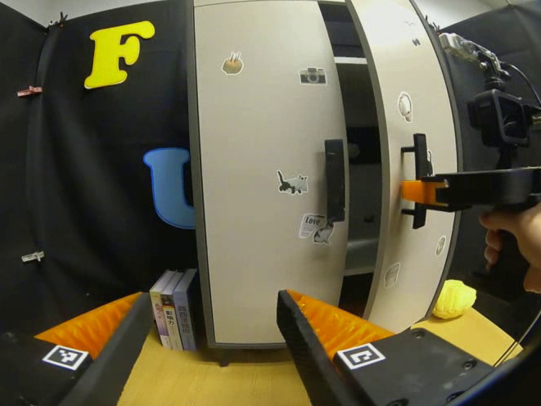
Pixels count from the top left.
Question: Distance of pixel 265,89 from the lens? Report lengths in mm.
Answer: 408 mm

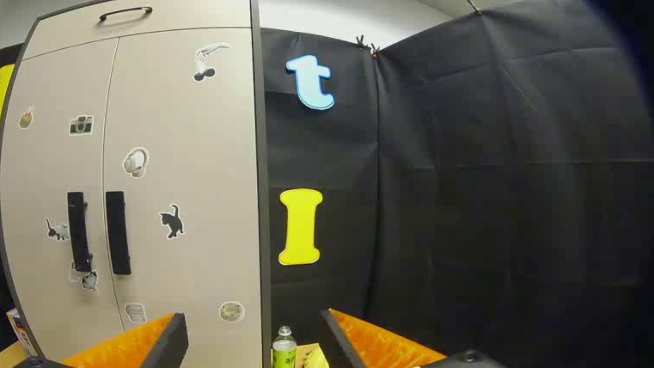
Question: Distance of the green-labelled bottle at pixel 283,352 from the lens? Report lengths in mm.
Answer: 641 mm

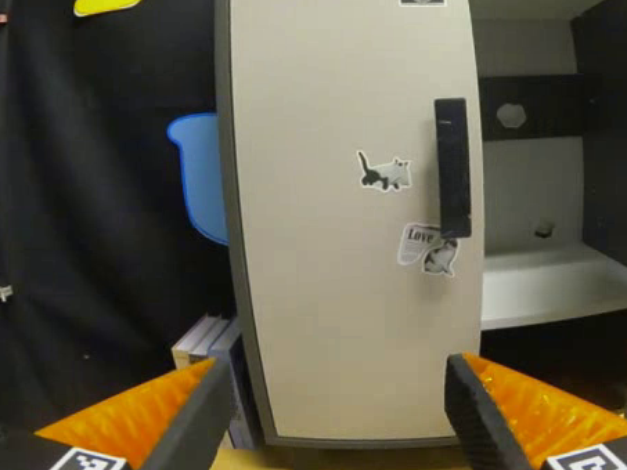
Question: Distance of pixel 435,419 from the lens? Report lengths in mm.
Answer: 529 mm

